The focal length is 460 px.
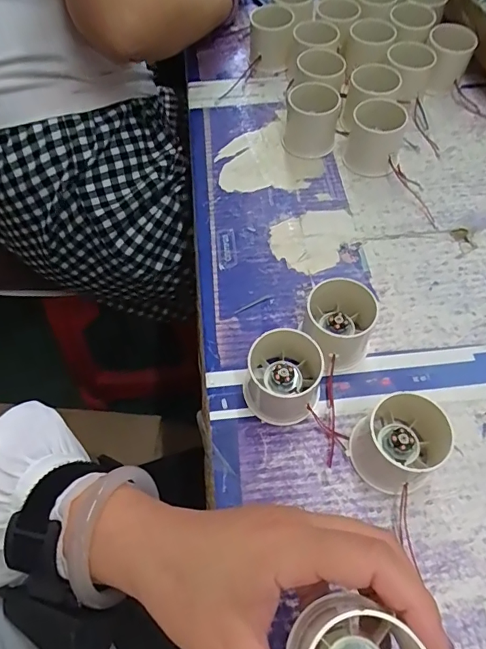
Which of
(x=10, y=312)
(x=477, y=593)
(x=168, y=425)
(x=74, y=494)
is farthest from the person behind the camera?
(x=10, y=312)

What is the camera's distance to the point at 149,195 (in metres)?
0.53

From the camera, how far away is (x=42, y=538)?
242 millimetres

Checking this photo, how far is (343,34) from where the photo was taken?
1.734 ft

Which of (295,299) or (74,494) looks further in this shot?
(295,299)

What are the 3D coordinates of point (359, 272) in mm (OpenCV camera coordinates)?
(102, -46, 405)

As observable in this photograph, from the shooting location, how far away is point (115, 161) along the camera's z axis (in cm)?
52.2

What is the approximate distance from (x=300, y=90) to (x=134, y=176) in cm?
20.7

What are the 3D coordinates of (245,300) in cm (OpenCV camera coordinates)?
(0.2, -2.0, 39.2)

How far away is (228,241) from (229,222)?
24 mm

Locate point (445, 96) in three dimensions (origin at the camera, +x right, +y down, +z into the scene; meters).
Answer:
(0.230, -0.258, 0.524)

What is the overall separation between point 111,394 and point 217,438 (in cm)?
77.0

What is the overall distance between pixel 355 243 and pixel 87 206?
300mm

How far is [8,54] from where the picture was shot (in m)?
0.44

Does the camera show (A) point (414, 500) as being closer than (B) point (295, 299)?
Yes

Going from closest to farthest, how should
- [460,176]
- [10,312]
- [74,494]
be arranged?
1. [74,494]
2. [460,176]
3. [10,312]

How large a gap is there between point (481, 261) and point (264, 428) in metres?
0.24

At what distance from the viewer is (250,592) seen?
0.620 feet

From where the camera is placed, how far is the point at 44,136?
0.49 m

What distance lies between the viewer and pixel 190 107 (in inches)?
21.03

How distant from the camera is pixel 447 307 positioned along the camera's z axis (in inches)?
15.19

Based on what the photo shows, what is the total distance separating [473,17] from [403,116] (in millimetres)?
188

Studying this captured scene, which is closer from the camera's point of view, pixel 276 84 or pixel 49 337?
pixel 276 84
